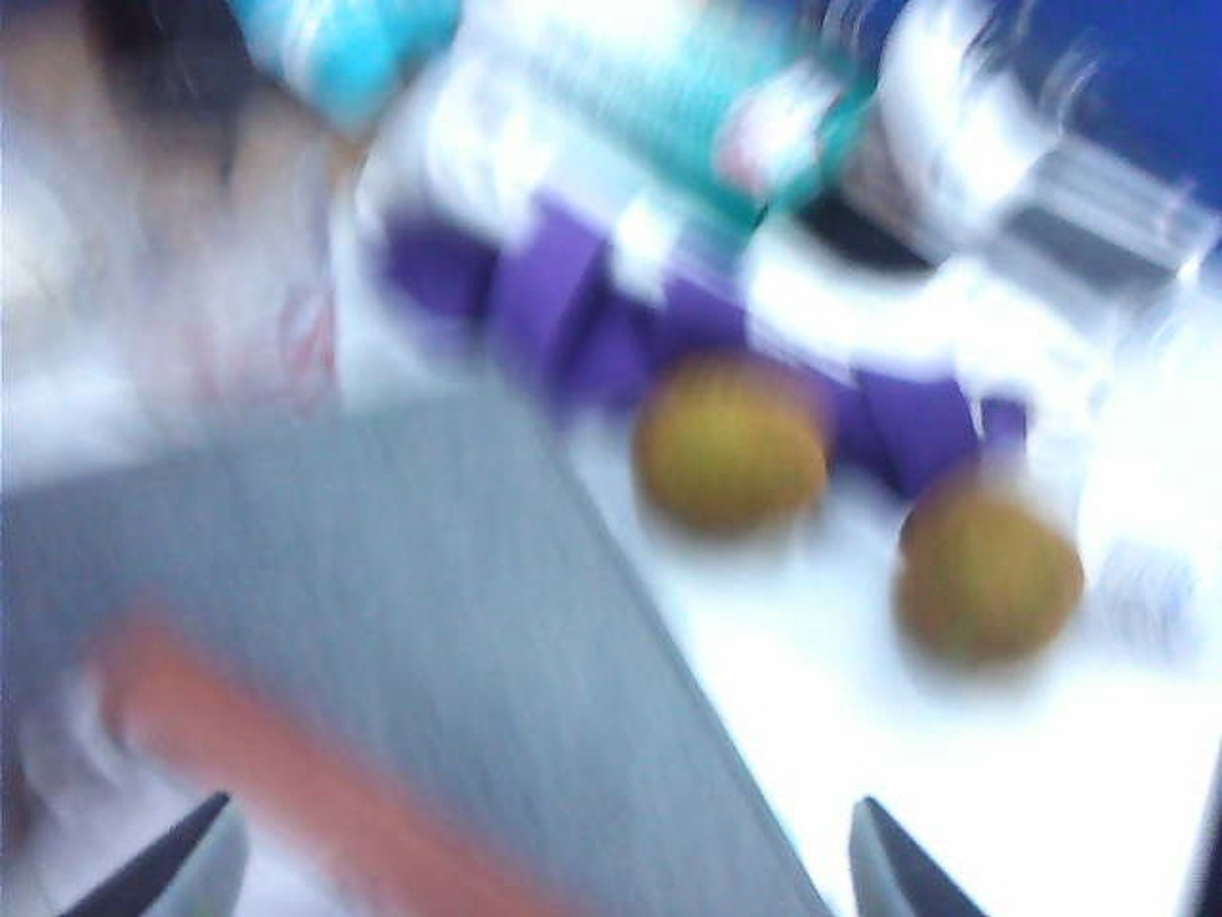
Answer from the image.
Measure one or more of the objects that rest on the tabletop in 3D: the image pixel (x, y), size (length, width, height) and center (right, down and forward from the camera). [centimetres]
- brown kiwi fruit: [984, 577], [6.1, 4.2, 5.1], [12.0, 4.3, 29.5] cm
- brown kiwi fruit: [726, 446], [7.3, 5.9, 5.0], [3.8, -0.3, 31.7] cm

